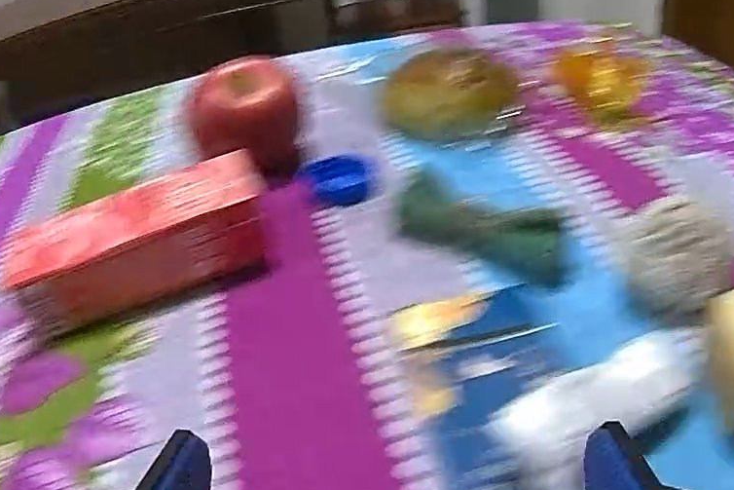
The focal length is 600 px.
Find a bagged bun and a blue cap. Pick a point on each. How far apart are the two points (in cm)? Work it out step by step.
Bagged bun: at (449, 94), depth ~ 38.4 cm
Blue cap: at (339, 181), depth ~ 35.4 cm
Offset across the image ~ 9.5 cm
Depth offset = 38.4 - 35.4 = 3.0 cm
Total distance = sqrt(offset across the image**2 + depth offset**2) = sqrt(9.5**2 + 3.0**2) = 10.0 cm
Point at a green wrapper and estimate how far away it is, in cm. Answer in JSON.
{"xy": [483, 230], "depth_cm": 28.2}
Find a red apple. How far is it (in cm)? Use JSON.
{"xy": [244, 113], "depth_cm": 34.1}
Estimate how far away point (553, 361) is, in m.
0.219
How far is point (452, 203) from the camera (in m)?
0.295
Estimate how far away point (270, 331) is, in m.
0.263
